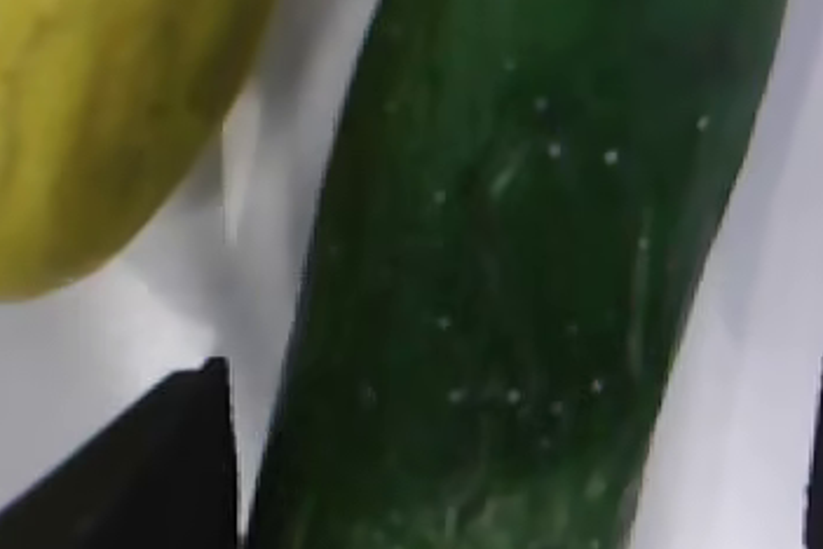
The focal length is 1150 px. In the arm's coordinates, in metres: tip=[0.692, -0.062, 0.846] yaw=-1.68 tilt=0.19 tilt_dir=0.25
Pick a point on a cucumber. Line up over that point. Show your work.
Cucumber: at (547, 219)
Spot straight below the gripper: (517, 443)
Offset right in the image ≈ 0.003 m
Offset up in the image ≈ 0.027 m
Image right, in the arm's axes = (cos(yaw), sin(yaw)) = (cos(-1.68), sin(-1.68)) = (-0.109, -0.994)
Image up, in the arm's axes = (-sin(yaw), cos(yaw)) = (0.994, -0.109)
Move = offset right × image right + offset up × image up = 0.003 × (-0.109, -0.994) + 0.027 × (0.994, -0.109) = (0.027, -0.006) m
Goal = tip + move = (0.692, -0.062) + (0.027, -0.006) = (0.719, -0.068) m
Length of the move = √(0.027² + (-0.006)²) = 0.028 m
Lined up already (within 0.02 m)? 0.028 ≥ 0.02, so no
